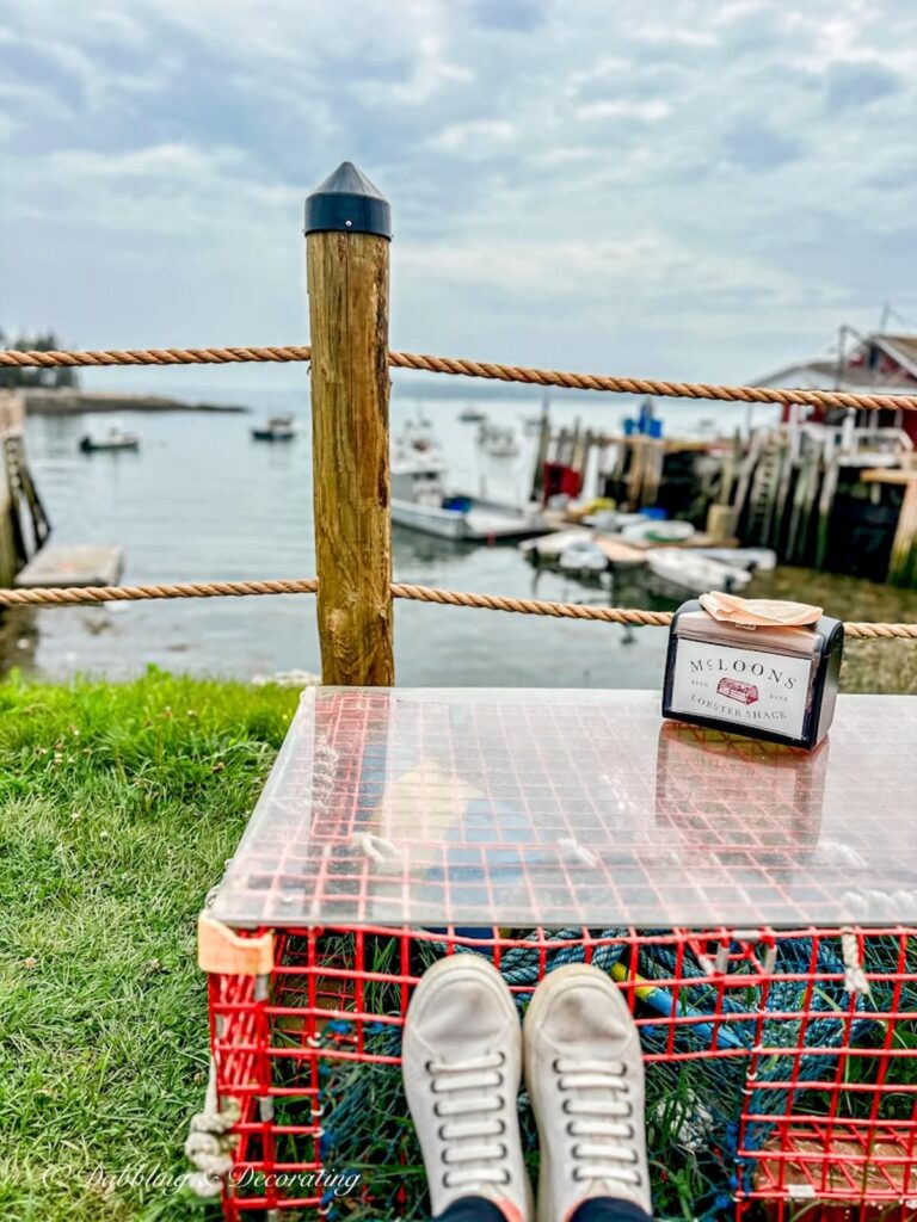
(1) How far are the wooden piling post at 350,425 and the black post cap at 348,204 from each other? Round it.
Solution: My estimate is 41 centimetres.
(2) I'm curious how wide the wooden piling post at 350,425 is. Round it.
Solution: Just about 14 centimetres.
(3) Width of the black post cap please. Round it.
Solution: Around 16 centimetres, I'd say.
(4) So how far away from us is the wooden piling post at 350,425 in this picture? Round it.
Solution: Close to 227 centimetres.
